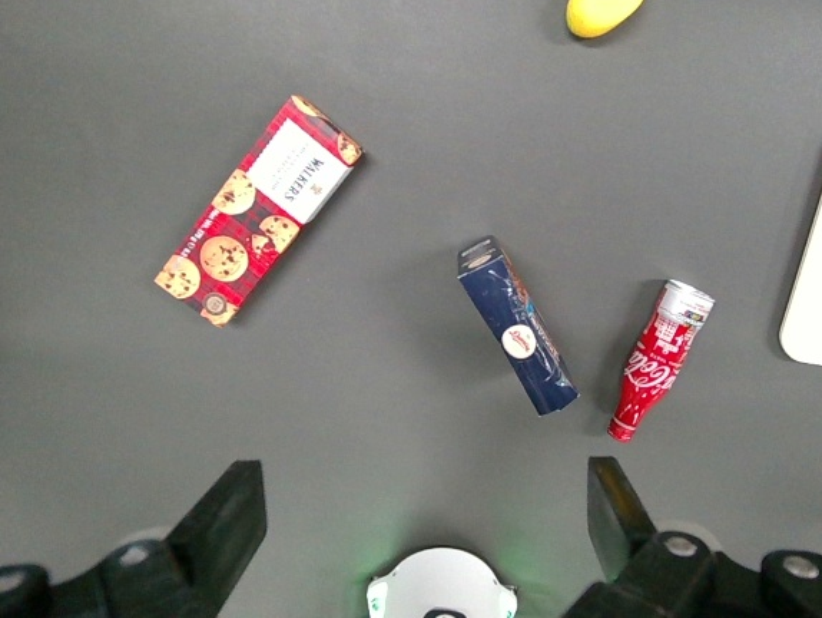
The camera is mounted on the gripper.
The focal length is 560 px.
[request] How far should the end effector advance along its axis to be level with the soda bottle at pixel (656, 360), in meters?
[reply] Only counting the approach direction, the soda bottle at pixel (656, 360) is forward of the fingertip plane by 0.360 meters.
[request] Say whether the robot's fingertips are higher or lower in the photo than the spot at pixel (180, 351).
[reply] In the photo, the robot's fingertips appear lower than the spot at pixel (180, 351).
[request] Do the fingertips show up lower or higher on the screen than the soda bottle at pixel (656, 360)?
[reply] The fingertips are lower in the shot.
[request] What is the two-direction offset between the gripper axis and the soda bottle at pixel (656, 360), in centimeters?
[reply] To center the soda bottle at pixel (656, 360) on the tool axis, the gripper moves 20.1 centimeters to the right and 8.5 centimeters down.
